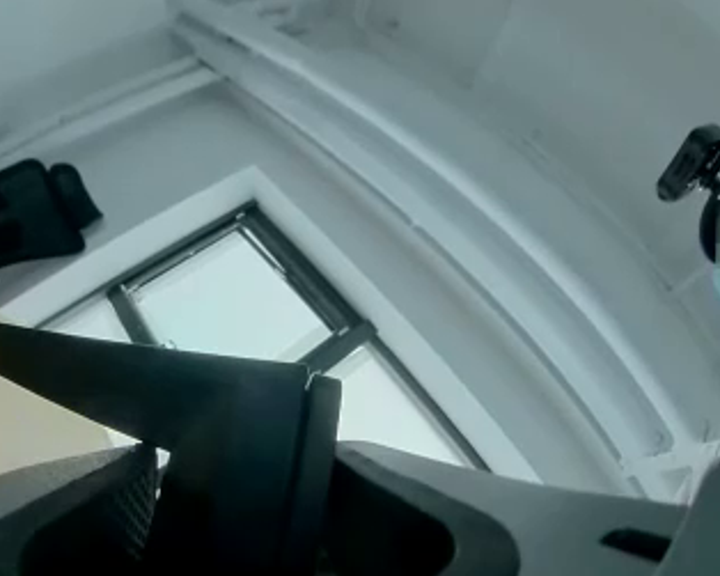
<question>please estimate depth for the spot at column 507, row 363</question>
<answer>It's about 1.5 m away.</answer>
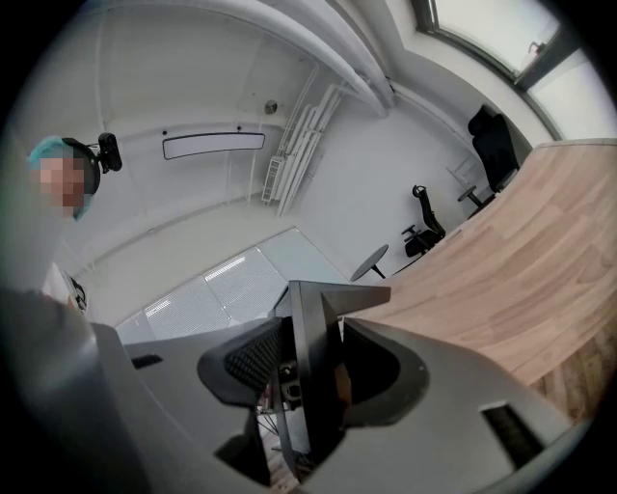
<question>please estimate depth for the spot at column 388, row 272</question>
<answer>It's about 2.7 m away.</answer>
